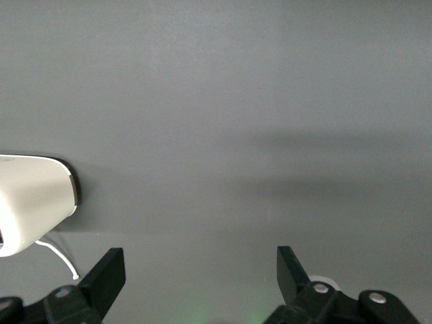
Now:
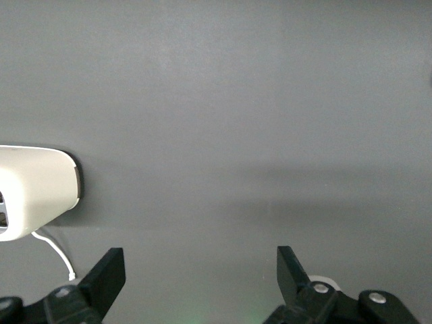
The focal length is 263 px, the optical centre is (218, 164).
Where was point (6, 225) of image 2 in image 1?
[2, 241]
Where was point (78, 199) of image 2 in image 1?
[76, 206]
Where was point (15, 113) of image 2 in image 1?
[4, 120]
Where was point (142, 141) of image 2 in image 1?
[137, 147]
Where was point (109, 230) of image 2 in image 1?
[109, 235]
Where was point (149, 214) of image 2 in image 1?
[148, 220]
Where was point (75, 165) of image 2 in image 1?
[70, 173]
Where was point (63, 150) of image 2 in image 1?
[56, 158]
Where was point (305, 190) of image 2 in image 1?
[306, 195]
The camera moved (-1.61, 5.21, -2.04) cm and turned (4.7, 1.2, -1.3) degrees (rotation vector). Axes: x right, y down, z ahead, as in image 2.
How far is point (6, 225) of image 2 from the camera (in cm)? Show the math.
Same point in image 1: (2, 241)
Lens distortion: small
With the camera's turn undone = (2, 241) rotated by (-4.7, -1.2, 1.3) degrees = (-16, 261)
Shift in y = 261 - 225 = 36 px
Pixels from centre = 261 - 164 = 97 px
Depth = (focal length * move down - pixels from centre * move ahead) / shift = (263 * 5.21 - 97 * (-2.04)) / 36 = (1370.23 - (-197.88)) / 36 = 1568.11 / 36 = 43.6 cm
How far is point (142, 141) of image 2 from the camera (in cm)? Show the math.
Same point in image 1: (137, 147)
Lens distortion: small
With the camera's turn undone = (137, 147) rotated by (-4.7, -1.2, 1.3) degrees = (131, 167)
Shift in y = 167 - 141 = 26 px
Pixels from centre = 167 - 164 = 3 px
Depth = (focal length * move down - pixels from centre * move ahead) / shift = (263 * 5.21 - 3 * (-2.04)) / 26 = (1370.23 - (-6.12)) / 26 = 1376.35 / 26 = 52.9 cm
